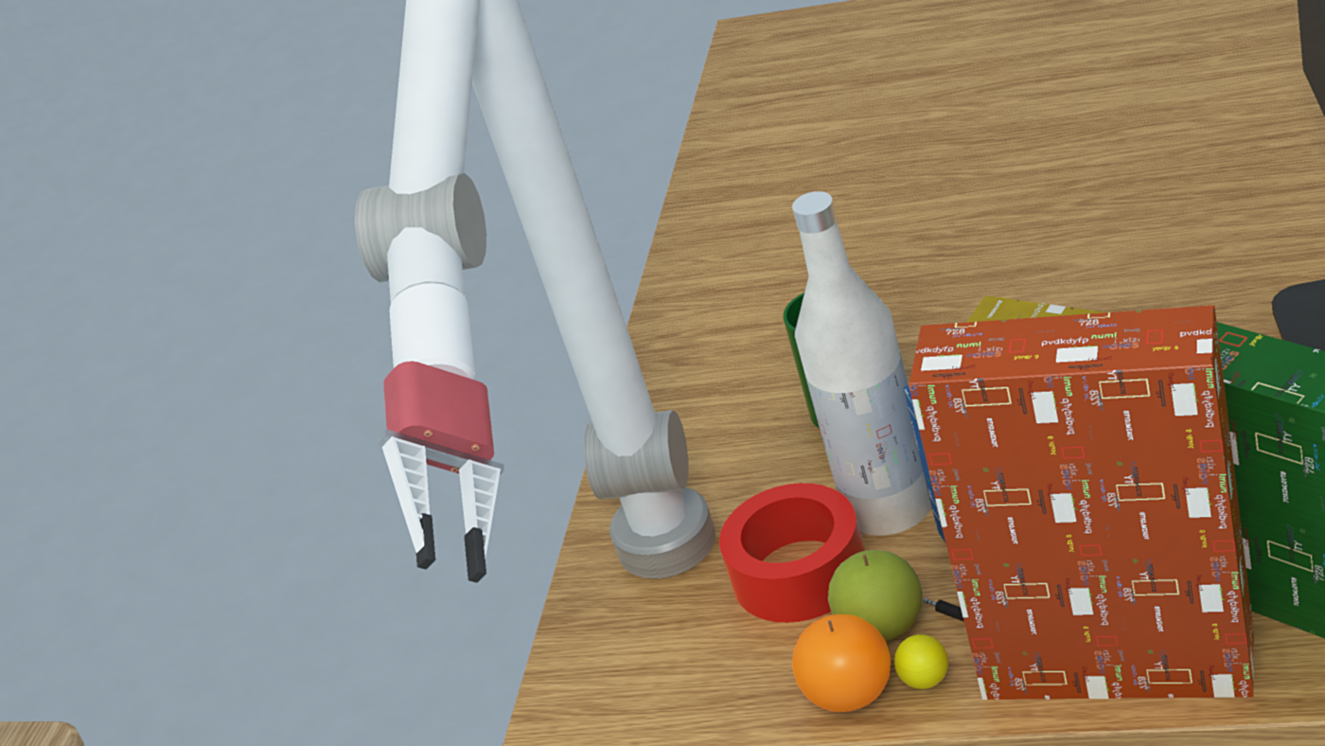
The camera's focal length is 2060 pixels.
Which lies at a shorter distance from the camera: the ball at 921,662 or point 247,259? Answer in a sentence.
The ball at 921,662 is closer.
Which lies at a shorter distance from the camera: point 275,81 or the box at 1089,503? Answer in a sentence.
The box at 1089,503 is closer.
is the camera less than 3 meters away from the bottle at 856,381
yes
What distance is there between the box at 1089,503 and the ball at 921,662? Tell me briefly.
Close to 0.21 meters.
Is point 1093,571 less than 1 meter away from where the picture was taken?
no
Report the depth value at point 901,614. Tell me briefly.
Close to 1.54 meters.
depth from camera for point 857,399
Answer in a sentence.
It's roughly 1.59 meters from the lens.
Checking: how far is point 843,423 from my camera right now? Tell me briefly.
Looks like 1.61 meters.
